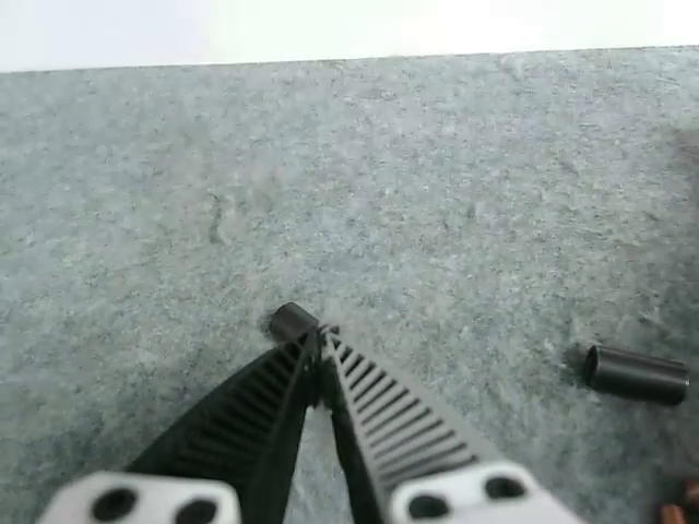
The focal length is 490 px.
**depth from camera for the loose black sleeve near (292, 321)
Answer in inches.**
Roughly 8.5 inches.

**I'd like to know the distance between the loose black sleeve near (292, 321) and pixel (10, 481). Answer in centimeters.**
The distance is about 12.3 centimeters.

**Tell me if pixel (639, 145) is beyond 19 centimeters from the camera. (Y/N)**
Y

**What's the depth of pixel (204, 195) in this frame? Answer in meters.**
That's 0.298 meters.

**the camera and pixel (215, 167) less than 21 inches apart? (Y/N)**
Y

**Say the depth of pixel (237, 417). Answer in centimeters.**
The camera is 9.5 centimeters from pixel (237, 417).

